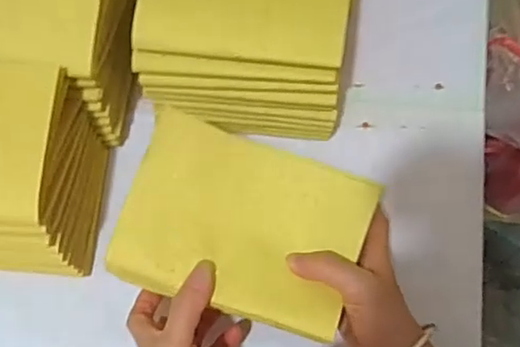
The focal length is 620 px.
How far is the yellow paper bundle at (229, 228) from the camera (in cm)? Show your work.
Edges: (132, 180), (356, 261)
Real size: about 15.7 cm
Size in the image = sqrt((356 - 132)^2 + (261 - 180)^2) = 238 px
Distance from the camera = focal length * real size / size in the image = 620 * 15.7 / 238 = 40.9 cm
